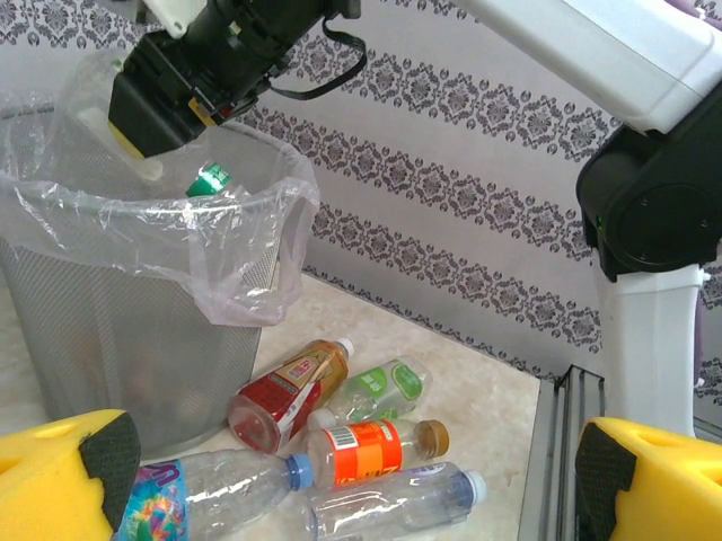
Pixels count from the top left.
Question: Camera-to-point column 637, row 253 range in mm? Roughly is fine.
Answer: 269 mm

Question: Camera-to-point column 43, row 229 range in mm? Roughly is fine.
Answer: 272 mm

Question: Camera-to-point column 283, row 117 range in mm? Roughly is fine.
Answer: 783 mm

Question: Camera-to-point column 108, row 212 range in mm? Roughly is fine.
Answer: 266 mm

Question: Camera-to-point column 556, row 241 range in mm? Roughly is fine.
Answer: 658 mm

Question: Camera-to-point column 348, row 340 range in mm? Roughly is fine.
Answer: 588 mm

